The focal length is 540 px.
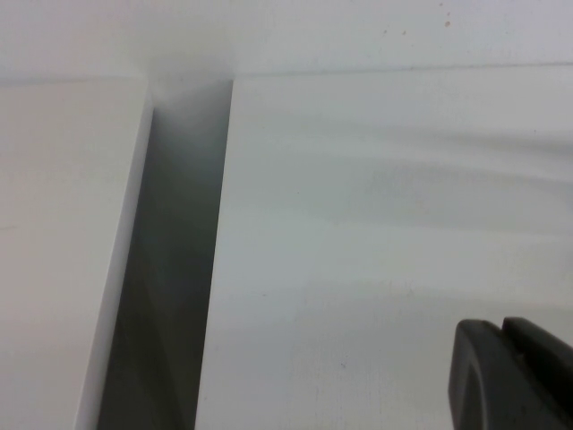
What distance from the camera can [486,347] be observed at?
0.314ft

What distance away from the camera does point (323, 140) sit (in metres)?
0.473

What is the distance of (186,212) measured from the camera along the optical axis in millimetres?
678

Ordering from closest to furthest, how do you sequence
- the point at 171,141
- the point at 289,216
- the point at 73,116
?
1. the point at 289,216
2. the point at 73,116
3. the point at 171,141

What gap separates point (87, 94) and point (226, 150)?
7.04 inches

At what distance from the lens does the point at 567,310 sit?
0.326 meters

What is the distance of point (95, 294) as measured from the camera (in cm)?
34.1

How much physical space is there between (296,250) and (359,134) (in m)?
0.158

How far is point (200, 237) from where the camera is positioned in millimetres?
706

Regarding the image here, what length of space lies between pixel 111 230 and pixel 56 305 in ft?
0.231

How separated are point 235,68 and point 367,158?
0.633 ft

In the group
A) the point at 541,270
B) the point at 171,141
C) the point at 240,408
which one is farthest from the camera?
the point at 171,141

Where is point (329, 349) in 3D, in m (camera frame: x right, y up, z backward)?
(0.027, -0.072, -0.307)

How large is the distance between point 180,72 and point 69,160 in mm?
164

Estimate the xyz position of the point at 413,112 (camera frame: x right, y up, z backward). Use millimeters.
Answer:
(122, 103, -507)

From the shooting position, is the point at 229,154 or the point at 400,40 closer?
the point at 229,154

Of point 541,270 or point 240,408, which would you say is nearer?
point 240,408

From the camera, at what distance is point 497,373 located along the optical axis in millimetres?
87

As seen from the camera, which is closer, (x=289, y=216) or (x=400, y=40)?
(x=289, y=216)

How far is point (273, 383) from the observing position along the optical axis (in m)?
0.291

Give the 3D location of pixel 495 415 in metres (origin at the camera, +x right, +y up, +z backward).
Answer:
(0.030, -0.027, -0.076)

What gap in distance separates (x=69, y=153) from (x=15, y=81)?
0.160 meters

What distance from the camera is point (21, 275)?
1.163 ft
